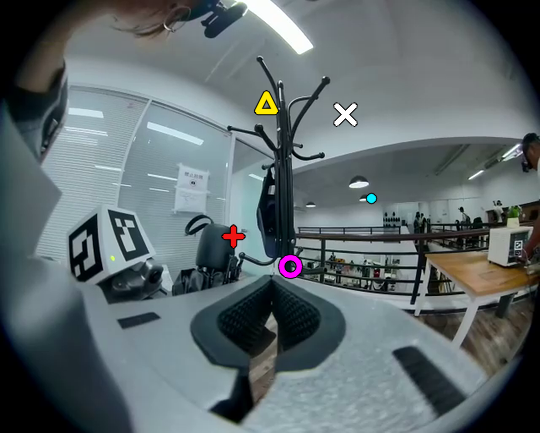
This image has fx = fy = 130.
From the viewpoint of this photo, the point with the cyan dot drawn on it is 4.56 meters away.
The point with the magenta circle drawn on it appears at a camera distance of 0.34 meters.
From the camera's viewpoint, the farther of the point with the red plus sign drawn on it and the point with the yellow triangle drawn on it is the point with the yellow triangle drawn on it.
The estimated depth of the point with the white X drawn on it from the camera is 1.58 meters.
